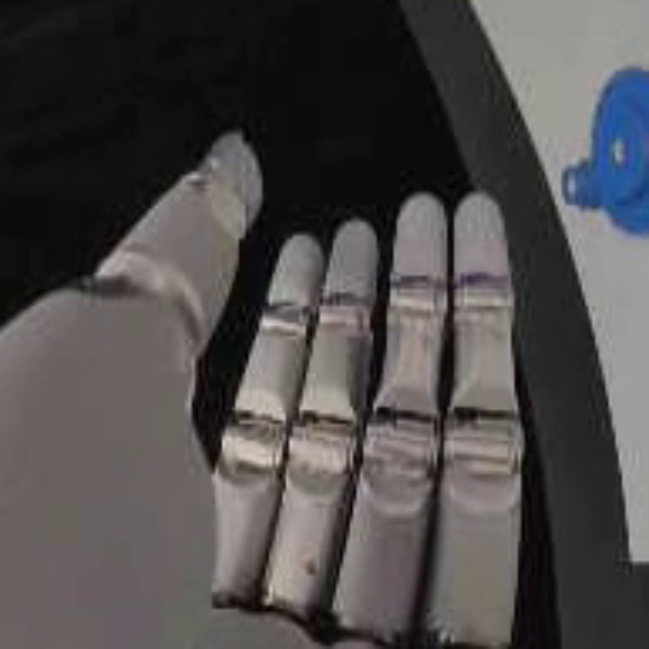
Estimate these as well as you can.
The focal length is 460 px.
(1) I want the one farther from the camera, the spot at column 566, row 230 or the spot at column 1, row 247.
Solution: the spot at column 1, row 247
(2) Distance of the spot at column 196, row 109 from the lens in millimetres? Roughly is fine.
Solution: 791 mm
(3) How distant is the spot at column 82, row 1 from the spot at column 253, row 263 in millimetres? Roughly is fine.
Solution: 738 mm
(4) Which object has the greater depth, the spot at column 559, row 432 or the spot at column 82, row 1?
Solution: the spot at column 82, row 1
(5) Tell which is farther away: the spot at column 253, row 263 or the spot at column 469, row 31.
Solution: the spot at column 253, row 263
